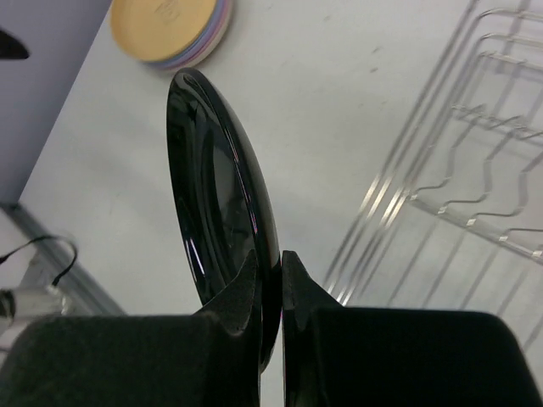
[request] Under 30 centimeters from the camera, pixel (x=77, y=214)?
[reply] No.
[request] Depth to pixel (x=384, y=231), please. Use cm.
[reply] 38.6 centimeters.
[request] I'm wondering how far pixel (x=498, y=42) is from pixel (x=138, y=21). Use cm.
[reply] 52.0 centimeters.
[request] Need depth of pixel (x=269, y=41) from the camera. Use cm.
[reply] 48.8 centimeters.
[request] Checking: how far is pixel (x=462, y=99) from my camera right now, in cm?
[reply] 37.0 centimeters.
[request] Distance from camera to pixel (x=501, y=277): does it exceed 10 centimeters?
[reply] Yes.
